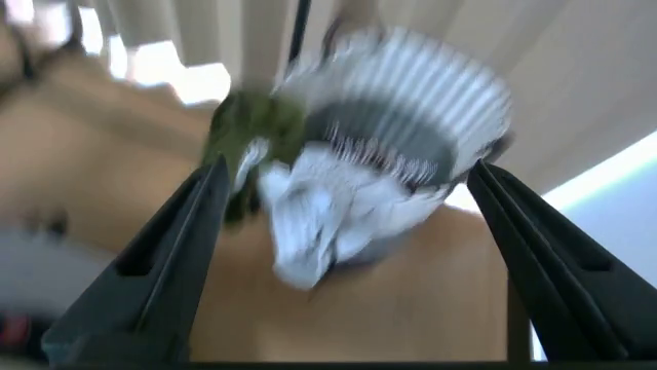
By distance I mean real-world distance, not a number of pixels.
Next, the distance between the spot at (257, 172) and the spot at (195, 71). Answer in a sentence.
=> The direct distance between the spot at (257, 172) and the spot at (195, 71) works out to 28.4 in.
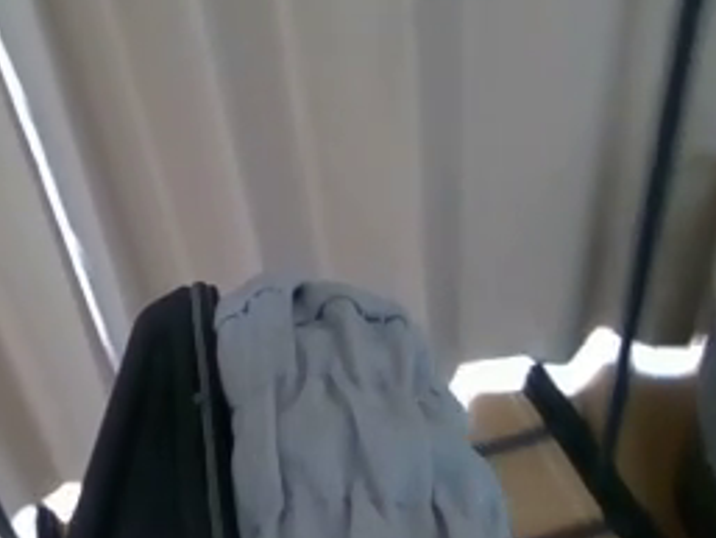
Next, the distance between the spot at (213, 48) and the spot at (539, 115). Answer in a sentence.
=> The direct distance between the spot at (213, 48) and the spot at (539, 115) works out to 16.0 in.
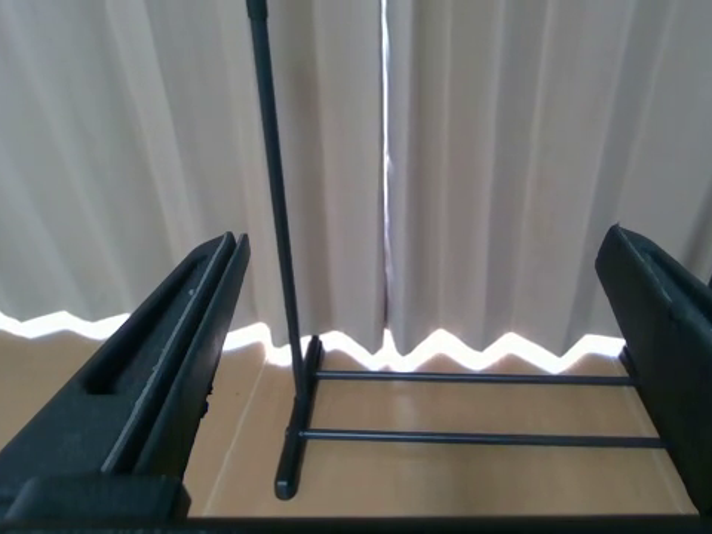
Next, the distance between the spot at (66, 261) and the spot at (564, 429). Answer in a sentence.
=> The direct distance between the spot at (66, 261) and the spot at (564, 429) works out to 46.5 in.
